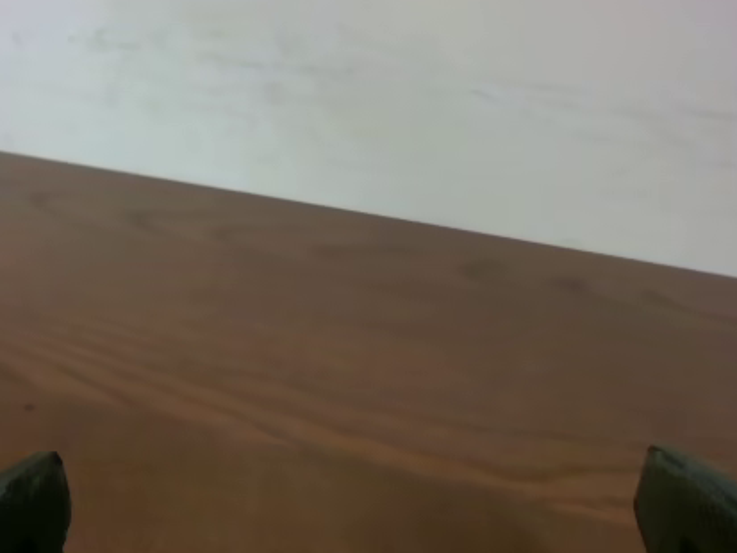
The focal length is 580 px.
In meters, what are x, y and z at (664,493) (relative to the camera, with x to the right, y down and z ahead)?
(0.045, 0.033, 0.089)

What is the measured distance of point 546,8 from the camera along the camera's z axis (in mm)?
495

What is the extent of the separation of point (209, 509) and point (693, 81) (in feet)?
1.637

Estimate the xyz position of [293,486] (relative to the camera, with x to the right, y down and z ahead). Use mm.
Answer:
(-39, 109, 299)

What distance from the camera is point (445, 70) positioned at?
534mm

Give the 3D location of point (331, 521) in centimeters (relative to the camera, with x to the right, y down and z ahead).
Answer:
(-1.9, 12.1, 28.3)

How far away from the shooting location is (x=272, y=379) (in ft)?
1.216

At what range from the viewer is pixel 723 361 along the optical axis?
0.443 meters

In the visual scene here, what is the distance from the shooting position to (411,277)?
1.658ft

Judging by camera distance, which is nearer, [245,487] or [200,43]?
[245,487]

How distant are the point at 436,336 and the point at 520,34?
0.909 ft

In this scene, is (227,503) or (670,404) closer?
(227,503)

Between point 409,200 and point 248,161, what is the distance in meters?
0.176

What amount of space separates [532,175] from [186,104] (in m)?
0.359

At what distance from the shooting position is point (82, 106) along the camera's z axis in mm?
627

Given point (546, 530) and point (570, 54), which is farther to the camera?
point (570, 54)

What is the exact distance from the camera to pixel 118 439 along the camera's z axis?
0.311 metres

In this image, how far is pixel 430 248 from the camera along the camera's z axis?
0.558 m

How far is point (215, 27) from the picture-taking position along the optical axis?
0.560 m

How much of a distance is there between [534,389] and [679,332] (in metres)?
0.163

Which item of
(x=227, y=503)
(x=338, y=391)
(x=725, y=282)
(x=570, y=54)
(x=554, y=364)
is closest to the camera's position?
(x=227, y=503)

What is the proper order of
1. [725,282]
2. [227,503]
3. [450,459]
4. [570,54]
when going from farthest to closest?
[725,282] > [570,54] > [450,459] > [227,503]

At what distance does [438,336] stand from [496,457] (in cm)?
11.8
